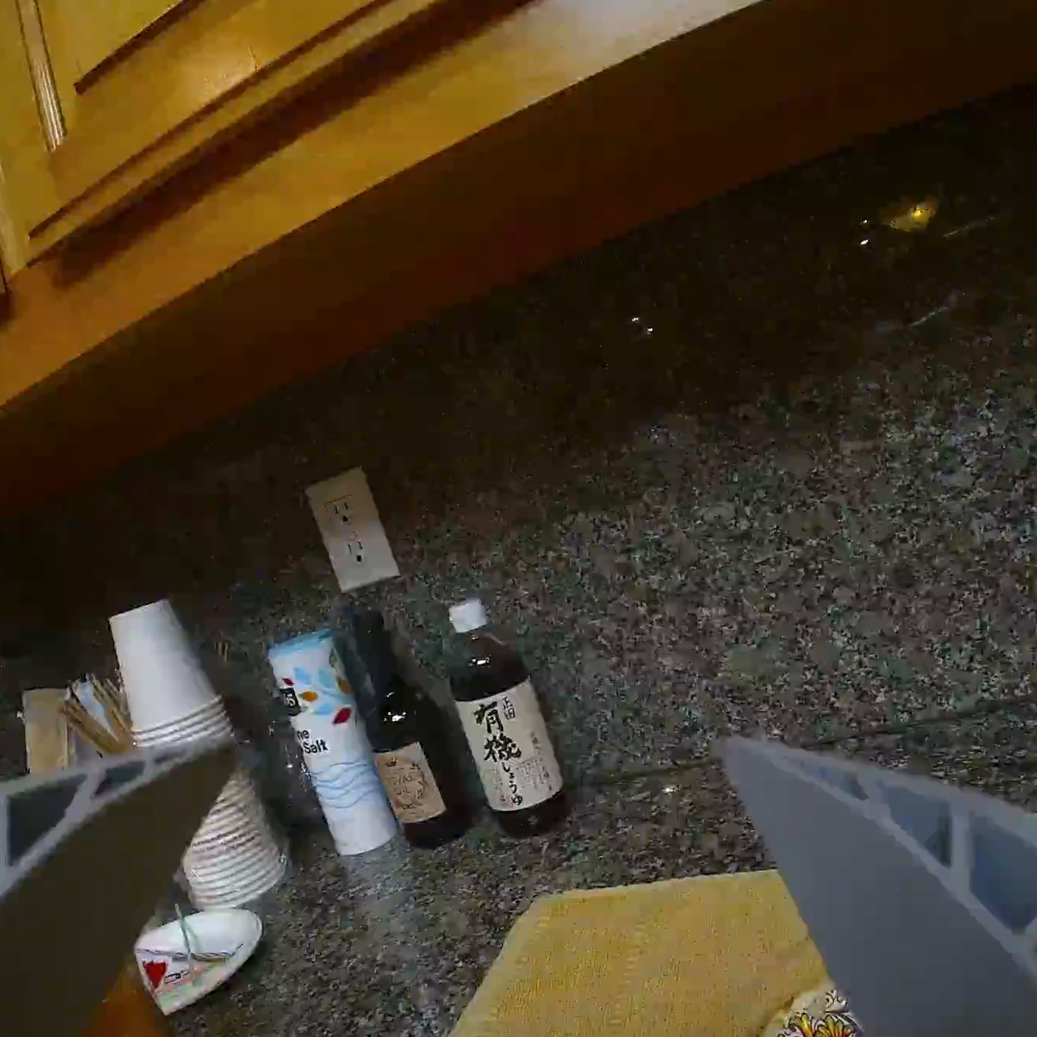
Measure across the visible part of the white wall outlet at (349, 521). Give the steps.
Physical size ~ 11.0 cm
Endpoints: (333, 477), (371, 582)
Apparent size = sqrt((371 - 333)**2 + (582 - 477)**2) = 112 px
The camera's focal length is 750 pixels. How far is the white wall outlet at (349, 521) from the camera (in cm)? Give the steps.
Depth = focal length * physical size / apparent size = 750 * 11.0 / 112 = 73.7 cm
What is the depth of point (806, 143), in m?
0.509
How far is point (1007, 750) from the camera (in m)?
0.501
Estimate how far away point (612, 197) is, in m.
0.513
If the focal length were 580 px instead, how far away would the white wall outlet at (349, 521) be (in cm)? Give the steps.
Depth = focal length * physical size / apparent size = 580 * 11.0 / 112 = 57.0 cm
